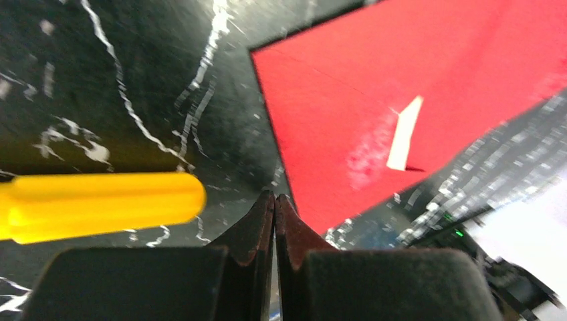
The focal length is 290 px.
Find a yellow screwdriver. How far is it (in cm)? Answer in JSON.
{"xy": [55, 206], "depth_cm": 8.1}
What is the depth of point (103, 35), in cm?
6.7
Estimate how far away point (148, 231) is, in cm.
13.2
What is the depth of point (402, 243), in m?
0.408
